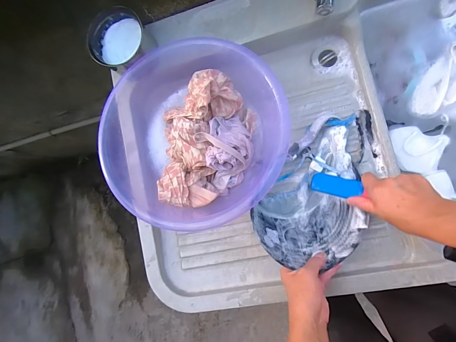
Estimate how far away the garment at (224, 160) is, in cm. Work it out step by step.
Edge pixels: (221, 117), (221, 195)
Real span: about 14.0 cm
Span in pixels = 195 - 117 = 78 px
Focal length: about 270 px
Distance = focal length * real span / span in pixels = 270 * 14.0 / 78 = 48.5 cm
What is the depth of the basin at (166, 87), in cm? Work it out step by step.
Edge pixels: (193, 38), (193, 231)
Real span: about 34.9 cm
Span in pixels = 231 - 38 = 193 px
Distance = focal length * real span / span in pixels = 270 * 34.9 / 193 = 48.8 cm
